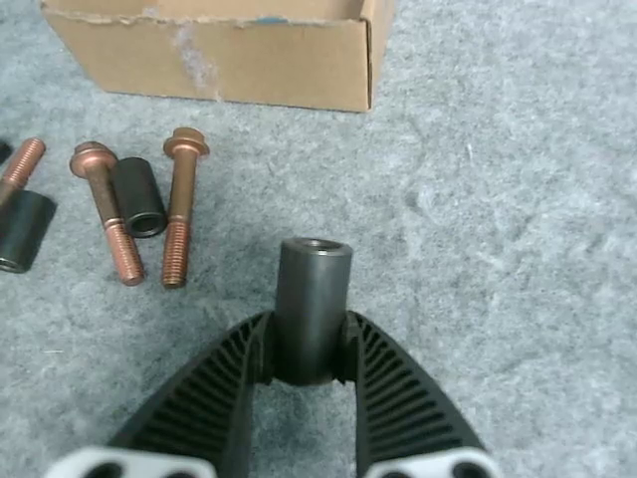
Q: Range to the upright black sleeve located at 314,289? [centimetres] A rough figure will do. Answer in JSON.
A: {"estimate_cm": 11}
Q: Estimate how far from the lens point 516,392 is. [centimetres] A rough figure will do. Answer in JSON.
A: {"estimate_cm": 16}
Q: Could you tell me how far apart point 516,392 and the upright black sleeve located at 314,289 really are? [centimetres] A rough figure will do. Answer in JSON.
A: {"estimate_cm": 9}
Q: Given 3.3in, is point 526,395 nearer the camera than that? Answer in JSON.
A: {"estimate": false}
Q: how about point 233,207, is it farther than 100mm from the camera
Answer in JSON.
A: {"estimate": true}
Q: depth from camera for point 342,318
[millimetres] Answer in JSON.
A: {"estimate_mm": 120}
